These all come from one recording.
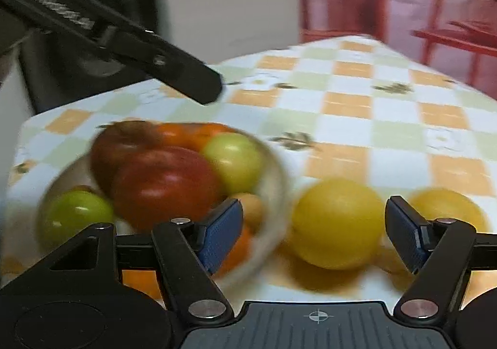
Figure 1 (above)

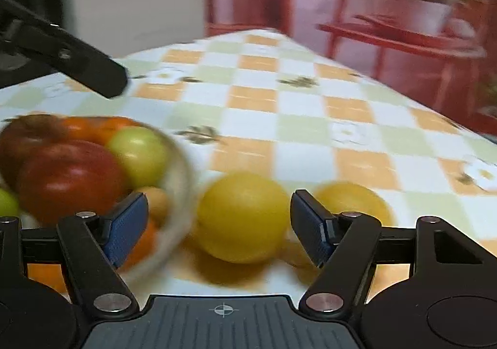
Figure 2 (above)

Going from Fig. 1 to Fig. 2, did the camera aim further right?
Yes
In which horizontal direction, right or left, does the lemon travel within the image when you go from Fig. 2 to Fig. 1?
Right
